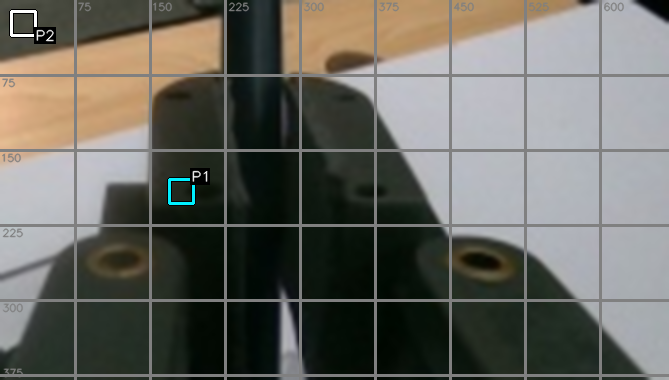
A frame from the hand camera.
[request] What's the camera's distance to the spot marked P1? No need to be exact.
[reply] Estimated at 8 centimeters.
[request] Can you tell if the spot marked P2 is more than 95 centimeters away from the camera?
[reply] Yes
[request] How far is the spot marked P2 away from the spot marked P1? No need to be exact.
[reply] Best guess: 160 centimeters.
